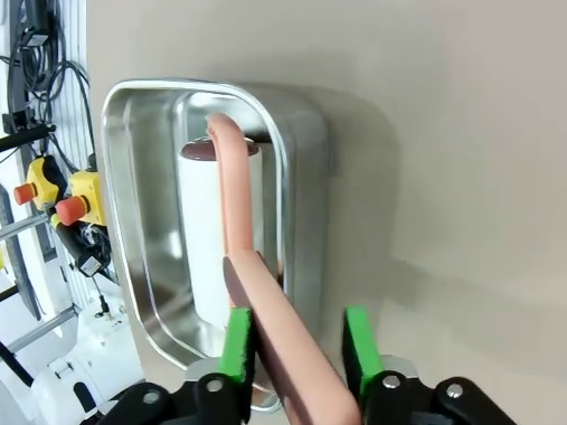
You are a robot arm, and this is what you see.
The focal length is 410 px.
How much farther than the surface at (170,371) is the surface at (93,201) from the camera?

Roughly 0.160 m farther from the camera.

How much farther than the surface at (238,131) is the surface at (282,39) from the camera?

Roughly 0.029 m farther from the camera.

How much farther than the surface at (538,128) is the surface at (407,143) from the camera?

Roughly 0.038 m farther from the camera.

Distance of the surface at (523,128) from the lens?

Maybe 0.148 m.

